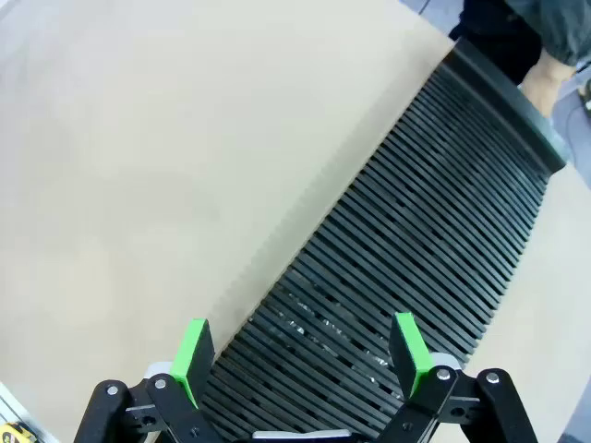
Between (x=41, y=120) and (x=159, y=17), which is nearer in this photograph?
(x=41, y=120)

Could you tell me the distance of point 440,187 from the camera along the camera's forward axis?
265mm

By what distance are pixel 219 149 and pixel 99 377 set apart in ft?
0.708

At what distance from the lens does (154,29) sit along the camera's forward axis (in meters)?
0.274

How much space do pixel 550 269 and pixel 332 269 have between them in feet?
0.854

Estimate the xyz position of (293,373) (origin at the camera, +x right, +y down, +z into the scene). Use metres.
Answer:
(-0.002, 0.104, 0.224)

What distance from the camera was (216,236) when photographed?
0.828 feet

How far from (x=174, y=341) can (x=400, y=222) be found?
0.199 metres

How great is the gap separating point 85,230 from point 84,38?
0.212 metres

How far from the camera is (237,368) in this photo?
21.9 centimetres

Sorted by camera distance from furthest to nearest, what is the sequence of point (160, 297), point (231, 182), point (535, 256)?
1. point (535, 256)
2. point (231, 182)
3. point (160, 297)

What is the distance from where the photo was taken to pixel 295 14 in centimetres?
29.9

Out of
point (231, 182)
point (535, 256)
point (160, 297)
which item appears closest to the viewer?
point (160, 297)

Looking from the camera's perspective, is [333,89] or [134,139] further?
[333,89]

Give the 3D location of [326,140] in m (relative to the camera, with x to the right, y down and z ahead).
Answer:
(0.026, -0.076, 0.279)

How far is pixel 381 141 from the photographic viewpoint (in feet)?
0.867

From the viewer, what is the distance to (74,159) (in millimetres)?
244

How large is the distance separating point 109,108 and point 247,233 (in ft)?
0.566

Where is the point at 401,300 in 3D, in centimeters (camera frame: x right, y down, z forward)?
(8.1, 5.5, 24.5)

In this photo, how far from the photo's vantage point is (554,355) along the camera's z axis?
0.277 metres

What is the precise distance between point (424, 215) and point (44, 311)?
13.06 inches

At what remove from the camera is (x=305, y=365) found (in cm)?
22.7

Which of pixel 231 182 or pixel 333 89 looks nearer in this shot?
pixel 231 182
